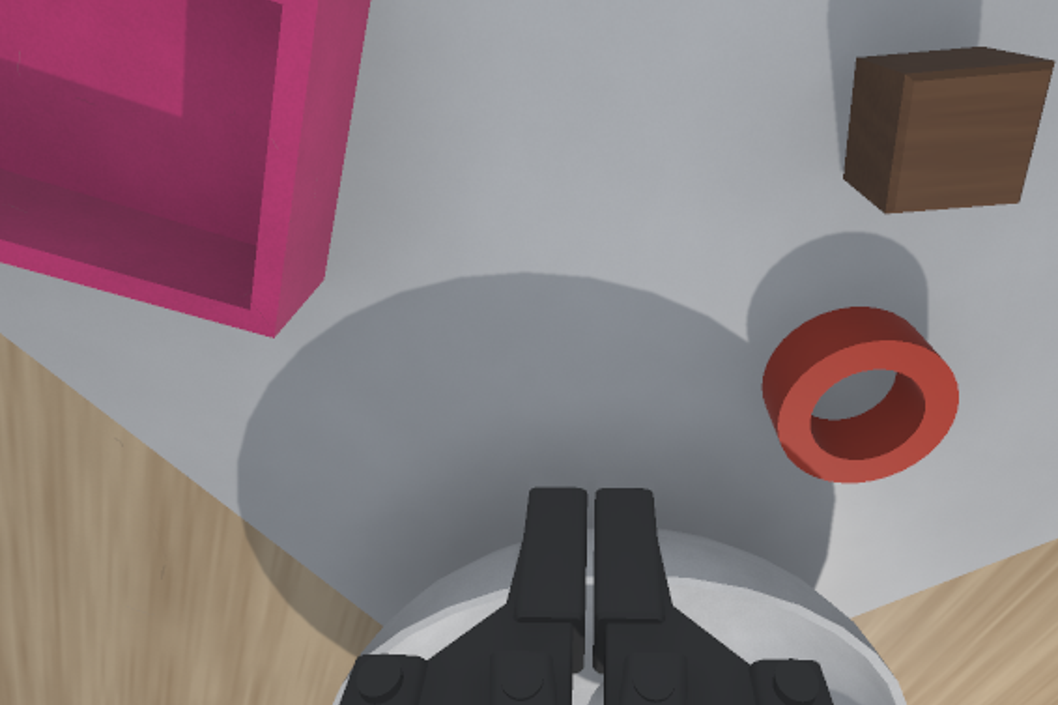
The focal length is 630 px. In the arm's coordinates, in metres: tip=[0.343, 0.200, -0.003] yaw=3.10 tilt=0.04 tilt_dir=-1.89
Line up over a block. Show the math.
Block: at (944, 128)
Going straight down, the gripper lands at: (590, 265)
Error right in the image ≈ 0.072 m
Error up in the image ≈ 0.045 m
Image right, in the arm's axes = (cos(yaw), sin(yaw)) = (cos(3.10), sin(3.10)) = (-0.999, 0.042)
Image up, in the arm's axes = (-sin(yaw), cos(yaw)) = (-0.042, -0.999)
Move = error right * image right + error up * image up = 0.072 * (-0.999, 0.042) + 0.045 * (-0.042, -0.999) = (-0.074, -0.042) m
Target = tip + move = (0.343, 0.200) + (-0.074, -0.042) = (0.269, 0.158) m
Distance to move = sqrt((-0.074)^2 + (-0.042)^2) = 0.085 m
Lined up before moving (within 0.02 m)? 0.085 >= 0.02, so no
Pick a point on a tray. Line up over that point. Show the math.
Tray: at (169, 100)
Going straight down, the gripper lands at: (590, 265)
Error right in the image ≈ -0.101 m
Error up in the image ≈ 0.043 m
Image right, in the arm's axes = (cos(yaw), sin(yaw)) = (cos(3.10), sin(3.10)) = (-0.999, 0.042)
Image up, in the arm's axes = (-sin(yaw), cos(yaw)) = (-0.042, -0.999)
Move = error right * image right + error up * image up = -0.101 * (-0.999, 0.042) + 0.043 * (-0.042, -0.999) = (0.099, -0.047) m
Target = tip + move = (0.343, 0.200) + (0.099, -0.047) = (0.442, 0.153) m
Distance to move = sqrt(0.099^2 + (-0.047)^2) = 0.110 m
Lined up before moving (within 0.02 m)? 0.110 >= 0.02, so no
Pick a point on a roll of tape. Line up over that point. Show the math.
Roll of tape: at (875, 429)
Going straight down, the gripper lands at: (590, 265)
Error right in the image ≈ 0.088 m
Error up in the image ≈ -0.050 m
Image right, in the arm's axes = (cos(yaw), sin(yaw)) = (cos(3.10), sin(3.10)) = (-0.999, 0.042)
Image up, in the arm's axes = (-sin(yaw), cos(yaw)) = (-0.042, -0.999)
Move = error right * image right + error up * image up = 0.088 * (-0.999, 0.042) + (-0.050) * (-0.042, -0.999) = (-0.086, 0.054) m
Target = tip + move = (0.343, 0.200) + (-0.086, 0.054) = (0.257, 0.254) m
Distance to move = sqrt((-0.086)^2 + 0.054^2) = 0.102 m
Lined up before moving (within 0.02 m)? 0.102 >= 0.02, so no
